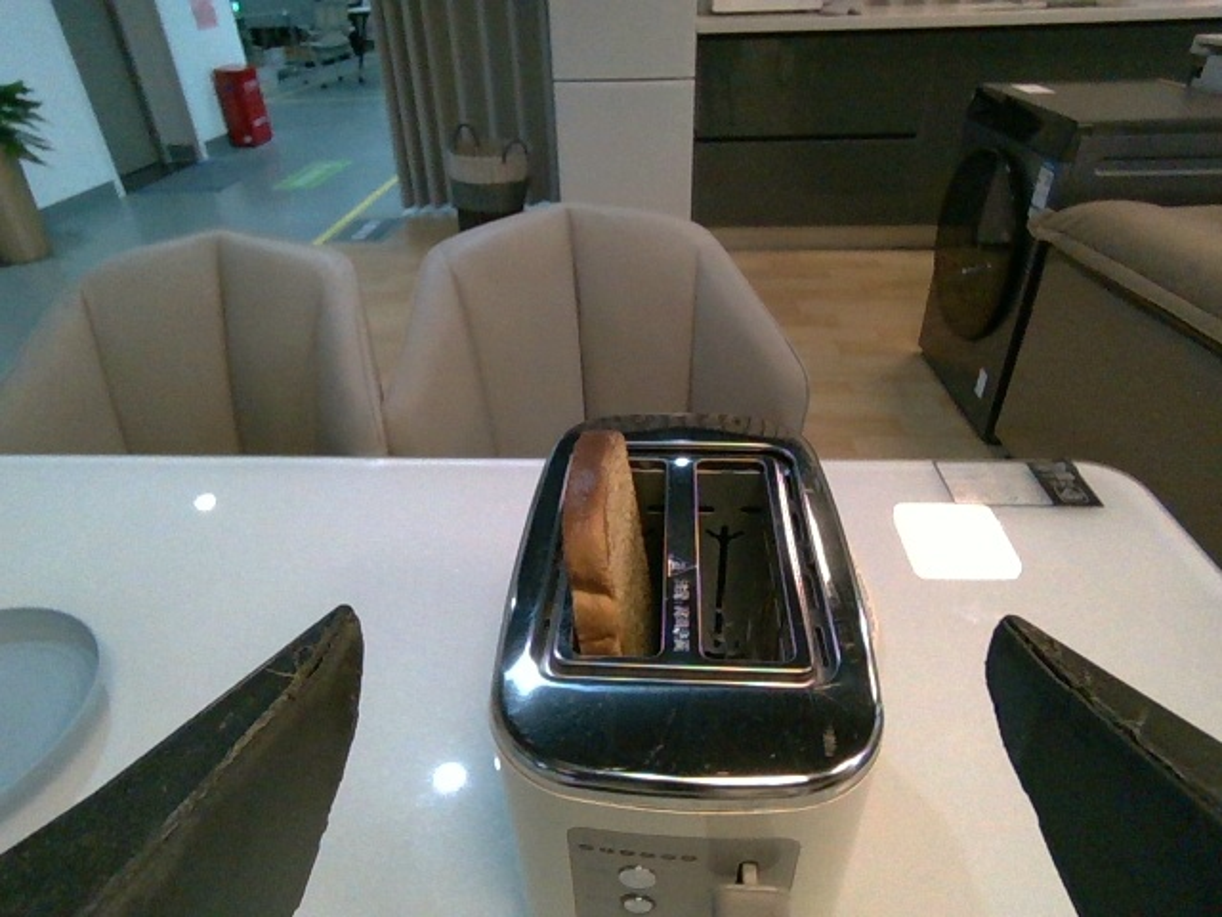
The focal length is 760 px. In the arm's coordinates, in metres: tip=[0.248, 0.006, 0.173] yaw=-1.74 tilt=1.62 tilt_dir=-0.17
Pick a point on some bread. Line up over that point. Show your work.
Bread: at (606, 547)
Going straight down, the gripper lands: below the image
Offset right in the image: about -0.013 m
Offset up in the image: about 0.183 m
Image right, in the arm's axes = (cos(yaw), sin(yaw)) = (cos(-1.74), sin(-1.74)) = (-0.168, -0.986)
Image up, in the arm's axes = (-sin(yaw), cos(yaw)) = (0.986, -0.168)
Move = offset right * image right + offset up * image up = -0.013 * (-0.168, -0.986) + 0.183 * (0.986, -0.168) = (0.183, -0.018) m
Target = tip + move = (0.248, 0.006) + (0.183, -0.018) = (0.431, -0.012) m
Length of the move = sqrt(0.183^2 + (-0.018)^2) = 0.184 m
Lined up to begin with (within 0.02 m)? 0.184 >= 0.02, so no
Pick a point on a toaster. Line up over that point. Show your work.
Toaster: at (684, 631)
Going straight down, the gripper lands: below the image
Offset right in the image: about 0.018 m
Offset up in the image: about 0.169 m
Image right, in the arm's axes = (cos(yaw), sin(yaw)) = (cos(-1.74), sin(-1.74)) = (-0.168, -0.986)
Image up, in the arm's axes = (-sin(yaw), cos(yaw)) = (0.986, -0.168)
Move = offset right * image right + offset up * image up = 0.018 * (-0.168, -0.986) + 0.169 * (0.986, -0.168) = (0.164, -0.046) m
Target = tip + move = (0.248, 0.006) + (0.164, -0.046) = (0.412, -0.040) m
Length of the move = sqrt(0.164^2 + (-0.046)^2) = 0.170 m
Lined up to begin with (within 0.02 m)? 0.170 >= 0.02, so no
